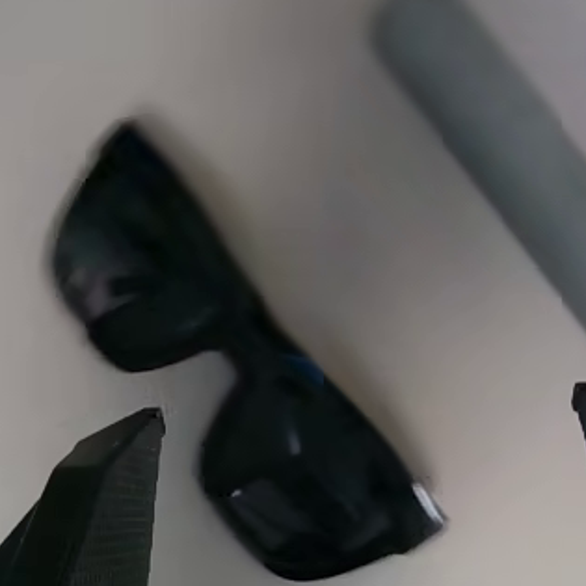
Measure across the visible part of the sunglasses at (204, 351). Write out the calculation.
Physical size ~ 13.6 cm
Endpoints: (76, 188), (370, 563)
Size in the image = sqrt((370 - 76)**2 + (563 - 188)**2) = 477 px
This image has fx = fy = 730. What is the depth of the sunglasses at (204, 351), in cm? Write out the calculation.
Depth = focal length * physical size / size in the image = 730 * 13.6 / 477 = 20.8 cm
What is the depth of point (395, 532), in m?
0.196
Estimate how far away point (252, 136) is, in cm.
22.7
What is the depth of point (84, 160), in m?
0.224
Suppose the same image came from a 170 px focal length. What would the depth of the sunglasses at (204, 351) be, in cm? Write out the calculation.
Depth = focal length * physical size / size in the image = 170 * 13.6 / 477 = 4.8 cm
